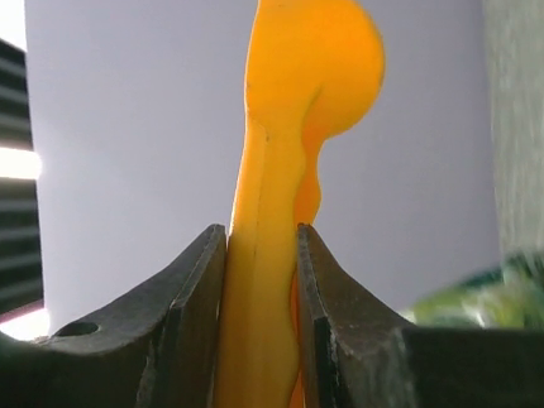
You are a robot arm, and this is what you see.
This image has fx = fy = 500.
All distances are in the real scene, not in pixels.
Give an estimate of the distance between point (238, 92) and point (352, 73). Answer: 75.8 cm
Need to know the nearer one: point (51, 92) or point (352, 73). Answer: point (352, 73)
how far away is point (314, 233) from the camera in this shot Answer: 12.8 cm
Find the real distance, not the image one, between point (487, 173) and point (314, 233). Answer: 79.5 cm
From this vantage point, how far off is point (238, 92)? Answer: 91.0 cm
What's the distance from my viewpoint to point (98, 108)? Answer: 94.3 cm
